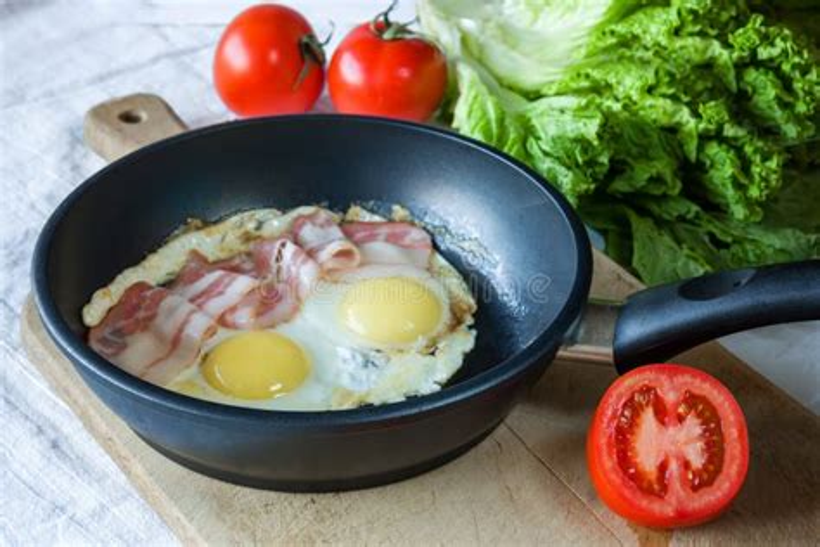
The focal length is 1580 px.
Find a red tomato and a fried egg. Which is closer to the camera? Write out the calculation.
Red tomato: pixel (668, 447), depth ≈ 60.9 cm
Fried egg: pixel (324, 333), depth ≈ 67.8 cm
Compare the depths: 60.9 < 67.8
Answer: red tomato
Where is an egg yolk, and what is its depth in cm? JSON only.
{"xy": [256, 366], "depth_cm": 64.9}
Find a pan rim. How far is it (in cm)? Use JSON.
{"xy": [312, 416], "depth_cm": 57.4}
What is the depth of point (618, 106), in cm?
79.4
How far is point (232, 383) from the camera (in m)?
0.646
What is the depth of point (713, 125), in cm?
77.5
